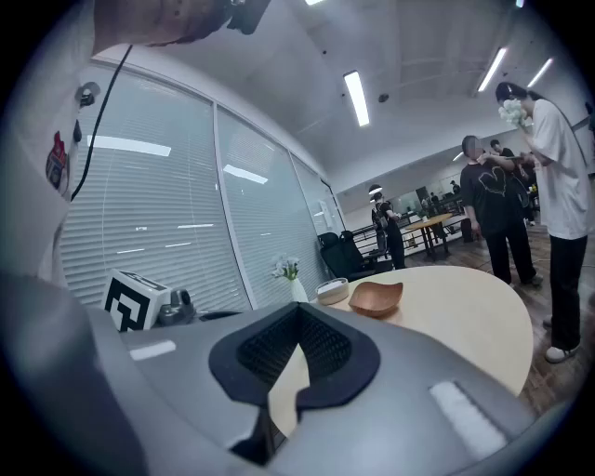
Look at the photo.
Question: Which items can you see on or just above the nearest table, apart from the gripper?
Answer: A wooden bowl, a small round light-coloured container, and a vase of flowers

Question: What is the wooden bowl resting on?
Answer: A light-coloured rounded table

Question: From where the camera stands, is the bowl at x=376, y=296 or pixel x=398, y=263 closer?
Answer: It's the bowl at x=376, y=296.

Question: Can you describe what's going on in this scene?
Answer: A gripper-mounted camera looks across a light-coloured table in a large indoor room with glass partitions and blinds along one side. Several people are standing around, including one in a white T-shirt and others in dark clothes. There are bright strip lights overhead and more tables and people further back.

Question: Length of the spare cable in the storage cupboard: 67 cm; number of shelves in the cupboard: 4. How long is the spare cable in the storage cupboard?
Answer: The spare cable is 67 cm long.

